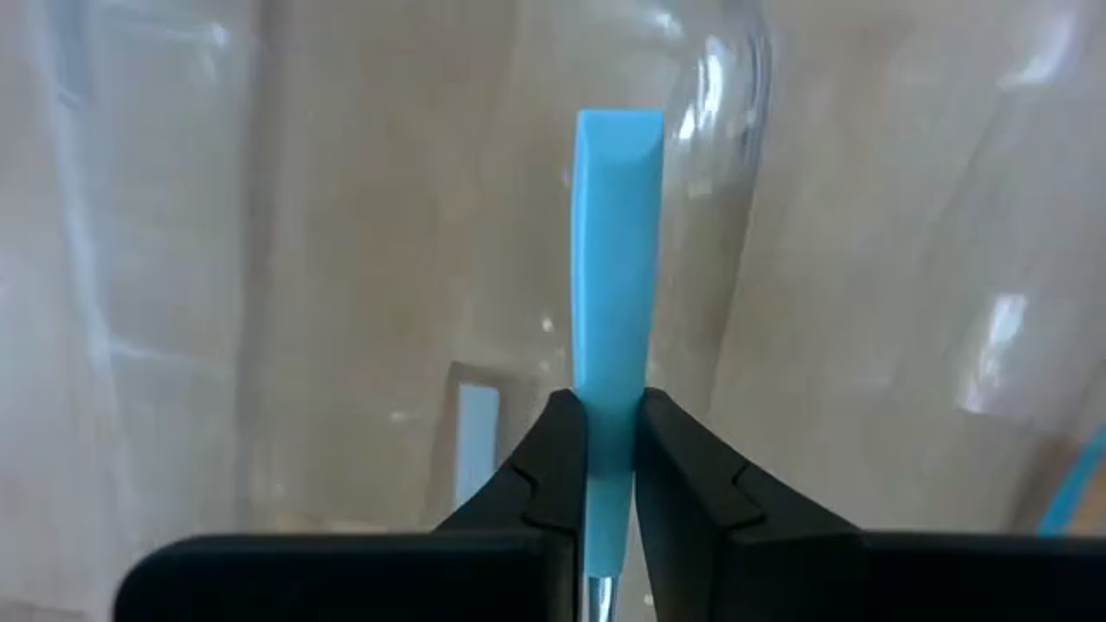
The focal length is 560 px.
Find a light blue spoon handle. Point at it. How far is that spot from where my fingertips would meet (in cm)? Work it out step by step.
Where the fingertips would meet: at (609, 414), depth ≈ 11.0 cm
Light blue spoon handle: at (619, 135), depth ≈ 9.1 cm
Forward = object depth - fingertip depth = 9.1 - 11.0 = -1.9 cm
Right of the fingertips ≈ 0.0 cm
Down from the fingertips ≈ -4.9 cm
Distance = √(forward² + right² + down²) = √((-1.9)² + 0.0² + (-4.9)²) = 5.3 cm
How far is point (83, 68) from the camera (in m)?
0.113
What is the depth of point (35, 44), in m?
0.112
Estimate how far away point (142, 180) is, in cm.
12.1
